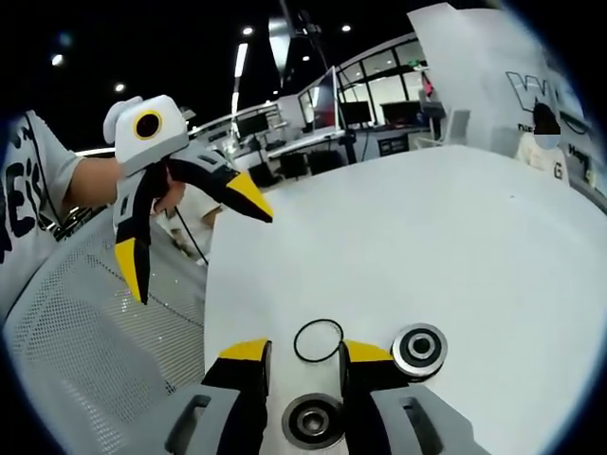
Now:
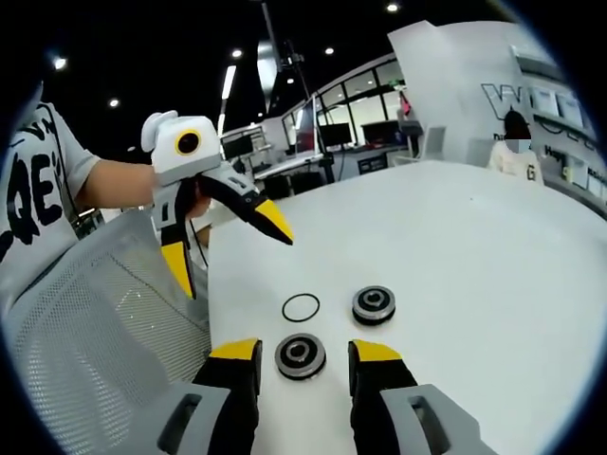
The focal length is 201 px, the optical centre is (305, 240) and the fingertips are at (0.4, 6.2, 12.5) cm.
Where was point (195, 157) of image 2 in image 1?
[158, 140]
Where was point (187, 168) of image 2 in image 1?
[150, 153]
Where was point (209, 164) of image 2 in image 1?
[174, 145]
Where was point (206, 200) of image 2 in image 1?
[179, 186]
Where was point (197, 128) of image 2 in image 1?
[157, 108]
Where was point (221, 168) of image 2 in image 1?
[189, 147]
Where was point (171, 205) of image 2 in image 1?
[131, 196]
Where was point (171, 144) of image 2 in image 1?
[129, 129]
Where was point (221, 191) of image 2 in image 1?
[192, 173]
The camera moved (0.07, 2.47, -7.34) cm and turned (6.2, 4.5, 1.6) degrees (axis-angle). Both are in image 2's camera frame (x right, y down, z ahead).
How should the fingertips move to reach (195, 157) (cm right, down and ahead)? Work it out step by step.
Match in image 1: (158, 140)
Lens distortion: too large to triangulate
Depth ≈ 16.8 cm
Right of the camera ≈ -11.0 cm
Down from the camera ≈ -8.3 cm
From the fingertips = (right, down, depth) − fingertips = (-11.0, -8.3, 16.8) − (0.4, 6.2, 12.5) = (-11.4, -14.5, 4.3) cm
Between the fingers? no
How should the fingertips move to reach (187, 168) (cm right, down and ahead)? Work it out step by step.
Match in image 1: (150, 153)
Lens distortion: too large to triangulate
Depth ≈ 17.1 cm
Right of the camera ≈ -12.1 cm
Down from the camera ≈ -7.4 cm
From the fingertips = (right, down, depth) − fingertips = (-12.1, -7.4, 17.1) − (0.4, 6.2, 12.5) = (-12.5, -13.6, 4.6) cm
Between the fingers? no
